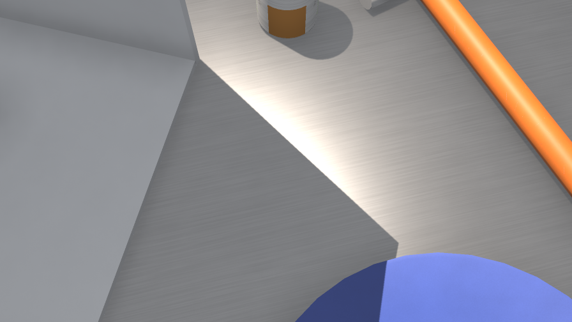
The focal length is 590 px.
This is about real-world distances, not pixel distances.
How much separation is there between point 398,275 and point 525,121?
0.531ft

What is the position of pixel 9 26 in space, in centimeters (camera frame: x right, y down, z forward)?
(-23.9, -11.6, 50.8)

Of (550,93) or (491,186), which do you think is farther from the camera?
(550,93)

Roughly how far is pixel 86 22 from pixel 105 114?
78 mm

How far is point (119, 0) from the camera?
0.44 m

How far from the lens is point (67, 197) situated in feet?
1.47

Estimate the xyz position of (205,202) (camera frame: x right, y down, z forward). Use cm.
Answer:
(-6.2, 3.2, 45.4)

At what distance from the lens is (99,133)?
0.47 m

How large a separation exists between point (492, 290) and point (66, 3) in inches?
15.23

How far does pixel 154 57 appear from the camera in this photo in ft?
1.63

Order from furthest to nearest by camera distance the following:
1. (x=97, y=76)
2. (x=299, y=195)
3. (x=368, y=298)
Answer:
(x=97, y=76), (x=299, y=195), (x=368, y=298)

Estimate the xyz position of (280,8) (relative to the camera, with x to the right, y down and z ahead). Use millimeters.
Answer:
(-4, -122, 470)

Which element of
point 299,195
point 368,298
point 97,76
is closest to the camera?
point 368,298

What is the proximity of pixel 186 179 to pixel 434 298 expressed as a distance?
0.21 m

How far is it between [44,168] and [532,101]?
1.259ft

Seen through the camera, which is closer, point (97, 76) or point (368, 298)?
point (368, 298)

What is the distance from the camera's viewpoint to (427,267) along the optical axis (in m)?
0.41

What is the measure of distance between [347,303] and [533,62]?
266 millimetres

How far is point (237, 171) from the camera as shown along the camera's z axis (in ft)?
1.52

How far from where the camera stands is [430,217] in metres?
0.45

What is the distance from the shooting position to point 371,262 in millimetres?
436

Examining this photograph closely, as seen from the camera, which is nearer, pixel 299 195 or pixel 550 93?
pixel 299 195

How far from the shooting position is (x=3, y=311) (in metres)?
0.41
